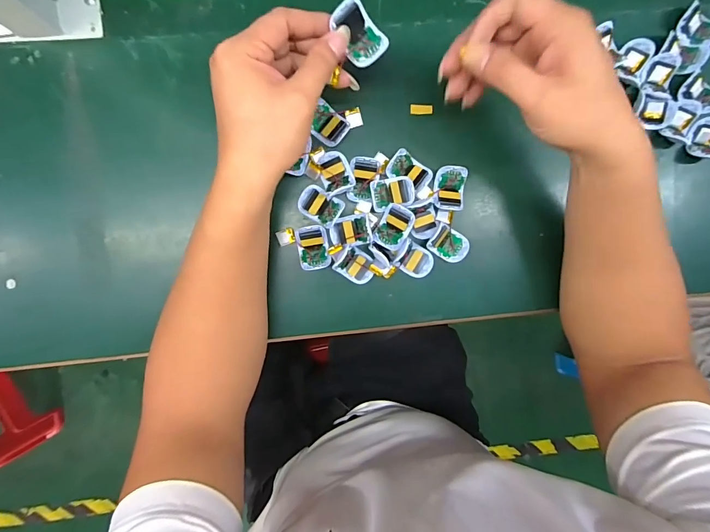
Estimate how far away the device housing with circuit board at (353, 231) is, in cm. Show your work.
Endpoints: (329, 229), (370, 229)
Physical span ≈ 4.0 cm
Span in the image = 370 - 329 = 41 px
Focal length ≈ 380 px
Depth = focal length · physical span / span in the image = 380 · 4.0 / 41 = 37.1 cm
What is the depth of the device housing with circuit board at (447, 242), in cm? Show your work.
Endpoints: (434, 234), (467, 254)
Physical span ≈ 3.8 cm
Span in the image = √((467 - 434)² + (254 - 234)²) = 39 px
Depth = focal length · physical span / span in the image = 380 · 3.8 / 39 = 37.0 cm
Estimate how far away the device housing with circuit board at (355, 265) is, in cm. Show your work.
Endpoints: (341, 255), (372, 277)
Physical span ≈ 3.7 cm
Span in the image = √((372 - 341)² + (277 - 255)²) = 38 px
Depth = focal length · physical span / span in the image = 380 · 3.7 / 38 = 37.0 cm
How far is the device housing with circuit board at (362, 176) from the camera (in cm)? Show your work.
Endpoints: (365, 156), (360, 201)
Physical span ≈ 4.3 cm
Span in the image = √((365 - 360)² + (201 - 156)²) = 45 px
Depth = focal length · physical span / span in the image = 380 · 4.3 / 45 = 36.3 cm
